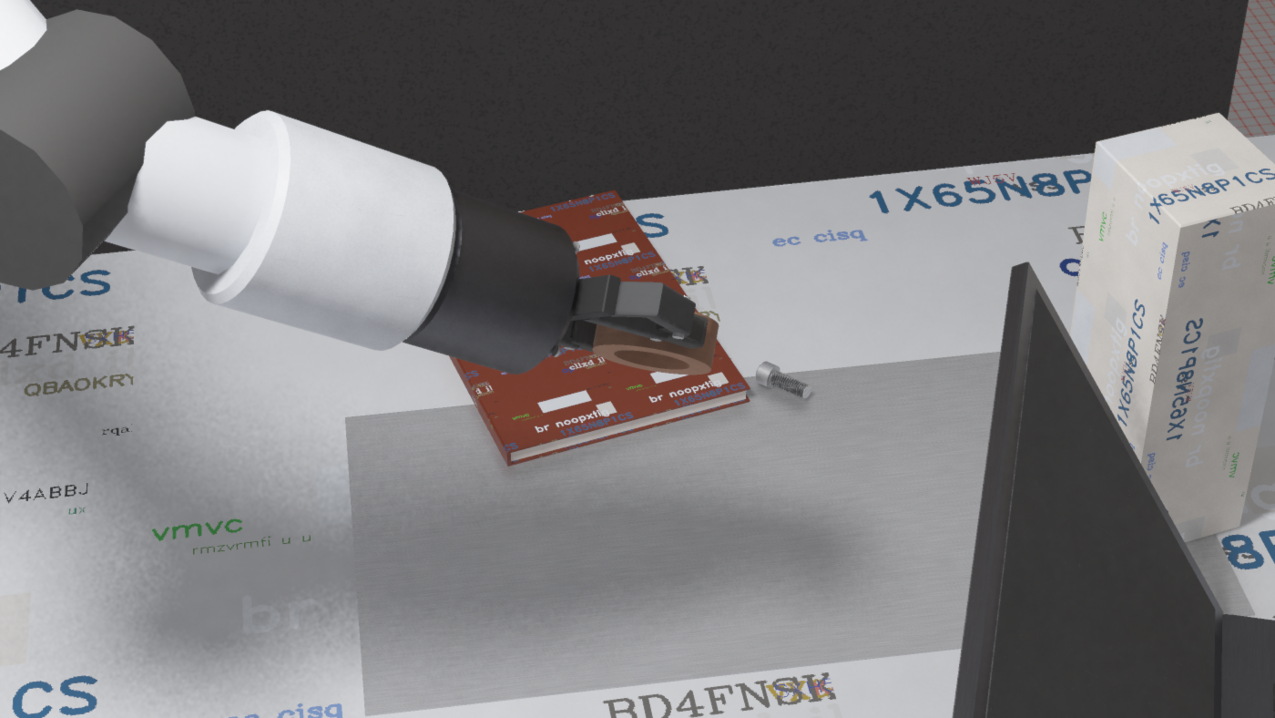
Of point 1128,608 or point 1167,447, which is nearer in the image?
point 1128,608

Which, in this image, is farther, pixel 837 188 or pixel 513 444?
pixel 837 188

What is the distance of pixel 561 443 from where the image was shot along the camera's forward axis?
1166 millimetres

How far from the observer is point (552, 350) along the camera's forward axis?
2.949 feet

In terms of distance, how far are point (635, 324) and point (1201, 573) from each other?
12.40 inches

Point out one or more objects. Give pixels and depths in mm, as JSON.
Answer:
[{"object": "box", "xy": [1182, 308], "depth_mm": 1008}]

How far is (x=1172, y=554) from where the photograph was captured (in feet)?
3.33

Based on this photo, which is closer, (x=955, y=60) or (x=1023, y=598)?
(x=1023, y=598)

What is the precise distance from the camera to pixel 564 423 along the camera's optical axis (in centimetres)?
117.0

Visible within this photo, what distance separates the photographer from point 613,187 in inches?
63.88

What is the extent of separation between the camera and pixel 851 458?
1.16m

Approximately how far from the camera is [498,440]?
1.16 meters

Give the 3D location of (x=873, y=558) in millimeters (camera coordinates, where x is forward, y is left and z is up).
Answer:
(1104, -114, -96)

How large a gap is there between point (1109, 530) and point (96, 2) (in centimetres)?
81.1

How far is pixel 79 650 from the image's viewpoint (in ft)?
3.49

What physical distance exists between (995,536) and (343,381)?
48.2cm

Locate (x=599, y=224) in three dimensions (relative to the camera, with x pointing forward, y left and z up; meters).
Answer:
(1.306, 0.022, 0.077)

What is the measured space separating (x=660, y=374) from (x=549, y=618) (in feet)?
0.58
